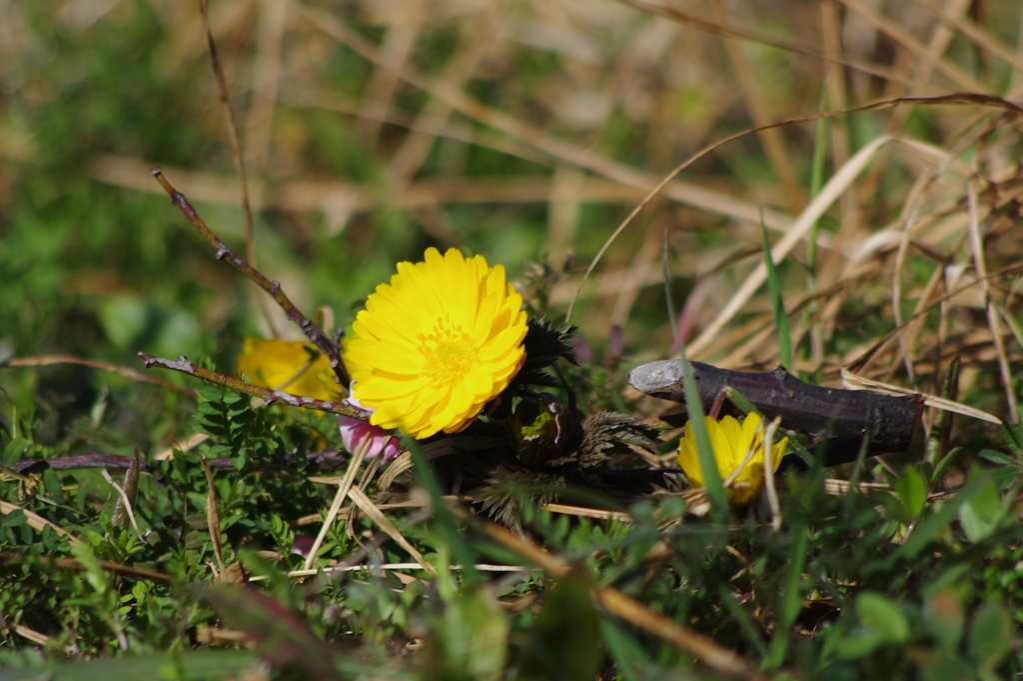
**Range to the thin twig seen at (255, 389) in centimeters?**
approximately 24.1 cm

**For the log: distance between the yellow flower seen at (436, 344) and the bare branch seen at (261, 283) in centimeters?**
approximately 3.9 cm

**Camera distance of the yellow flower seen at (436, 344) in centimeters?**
approximately 24.3 cm

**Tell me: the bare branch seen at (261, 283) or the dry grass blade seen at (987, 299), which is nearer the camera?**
the bare branch

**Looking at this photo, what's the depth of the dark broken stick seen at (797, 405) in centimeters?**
approximately 23.9 cm

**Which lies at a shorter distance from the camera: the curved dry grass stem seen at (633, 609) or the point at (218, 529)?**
the curved dry grass stem seen at (633, 609)

